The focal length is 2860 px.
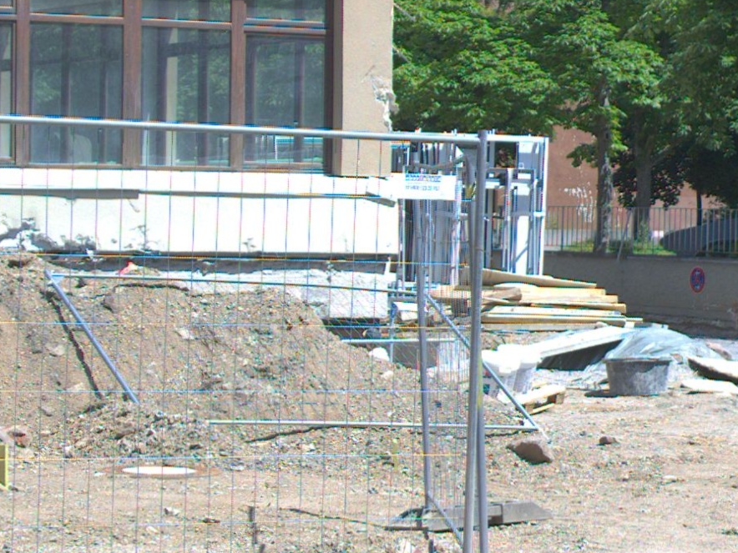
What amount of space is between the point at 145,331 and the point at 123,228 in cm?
1120

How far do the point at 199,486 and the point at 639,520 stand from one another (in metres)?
2.78

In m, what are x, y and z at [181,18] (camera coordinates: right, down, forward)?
(-2.12, -2.91, 32.63)

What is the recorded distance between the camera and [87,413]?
19921mm

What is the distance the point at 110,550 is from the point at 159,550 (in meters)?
0.64

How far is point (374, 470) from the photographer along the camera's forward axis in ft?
60.1

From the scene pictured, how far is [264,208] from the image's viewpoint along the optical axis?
32883mm

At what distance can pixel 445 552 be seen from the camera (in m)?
14.3

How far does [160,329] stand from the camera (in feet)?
68.7

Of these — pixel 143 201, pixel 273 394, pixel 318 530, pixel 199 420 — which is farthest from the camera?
pixel 143 201

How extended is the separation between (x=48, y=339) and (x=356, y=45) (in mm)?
13775

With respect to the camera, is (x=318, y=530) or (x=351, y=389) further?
(x=351, y=389)

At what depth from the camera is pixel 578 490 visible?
17.6 metres

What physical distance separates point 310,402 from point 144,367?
1219 mm

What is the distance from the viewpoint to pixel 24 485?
1641 centimetres

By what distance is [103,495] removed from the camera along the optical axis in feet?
54.0

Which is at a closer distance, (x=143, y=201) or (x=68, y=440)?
(x=68, y=440)

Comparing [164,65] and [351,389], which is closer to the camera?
[351,389]

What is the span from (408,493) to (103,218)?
15.5m

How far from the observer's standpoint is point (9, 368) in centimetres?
2006

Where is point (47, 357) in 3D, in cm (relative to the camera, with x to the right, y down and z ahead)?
(-227, 57, 2030)

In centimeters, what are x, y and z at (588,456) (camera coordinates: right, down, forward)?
(155, 126, 2010)

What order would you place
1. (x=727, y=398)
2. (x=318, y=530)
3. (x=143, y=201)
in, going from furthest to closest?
(x=143, y=201), (x=727, y=398), (x=318, y=530)
